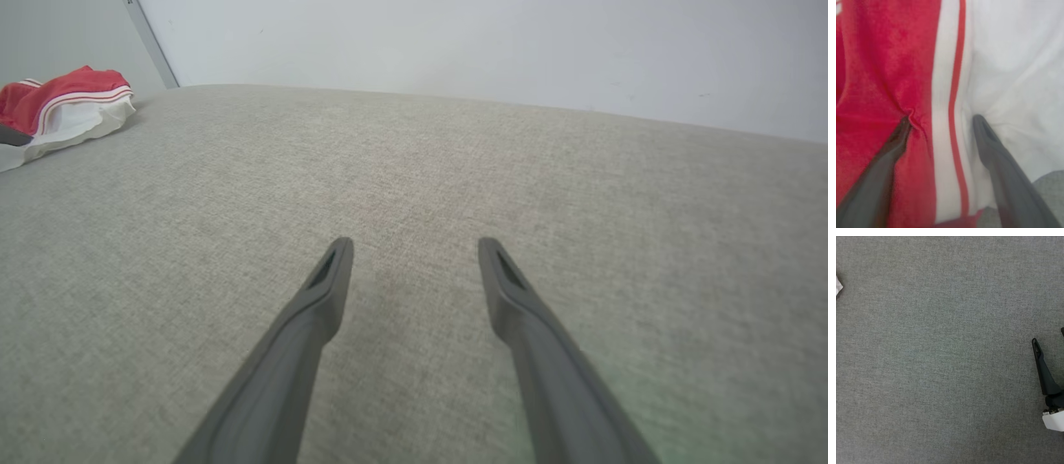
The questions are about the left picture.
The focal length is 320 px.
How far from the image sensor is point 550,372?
6.4cm

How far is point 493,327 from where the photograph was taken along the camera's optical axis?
0.280ft

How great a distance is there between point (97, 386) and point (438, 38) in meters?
0.484

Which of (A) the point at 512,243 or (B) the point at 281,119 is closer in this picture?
(A) the point at 512,243

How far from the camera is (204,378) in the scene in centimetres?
9.5

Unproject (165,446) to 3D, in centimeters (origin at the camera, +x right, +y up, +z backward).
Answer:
(-6.7, -6.0, -8.2)

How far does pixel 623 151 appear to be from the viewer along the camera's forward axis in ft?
0.584

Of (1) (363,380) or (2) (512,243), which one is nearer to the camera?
(1) (363,380)

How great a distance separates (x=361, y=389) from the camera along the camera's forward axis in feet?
0.289

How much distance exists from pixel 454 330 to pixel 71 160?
0.334m

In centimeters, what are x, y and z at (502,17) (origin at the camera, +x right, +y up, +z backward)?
(11.3, 26.2, -38.4)

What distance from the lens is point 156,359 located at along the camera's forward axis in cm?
10.2

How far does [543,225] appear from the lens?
0.131m

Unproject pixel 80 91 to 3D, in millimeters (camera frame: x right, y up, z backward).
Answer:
(-351, 147, -315)

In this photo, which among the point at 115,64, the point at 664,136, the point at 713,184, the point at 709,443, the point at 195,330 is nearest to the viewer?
the point at 709,443

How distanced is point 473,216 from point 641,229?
6.7 centimetres

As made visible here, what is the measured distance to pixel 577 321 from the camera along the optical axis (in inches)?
3.80

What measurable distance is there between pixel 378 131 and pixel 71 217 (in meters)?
0.189

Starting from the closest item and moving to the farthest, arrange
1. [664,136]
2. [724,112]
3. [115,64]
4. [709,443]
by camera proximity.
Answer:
[709,443] < [664,136] < [724,112] < [115,64]

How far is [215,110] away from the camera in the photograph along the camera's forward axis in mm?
304

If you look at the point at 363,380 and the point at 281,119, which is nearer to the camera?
the point at 363,380

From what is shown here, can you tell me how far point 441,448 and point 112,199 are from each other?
0.739 ft

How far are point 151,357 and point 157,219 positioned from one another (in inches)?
3.47
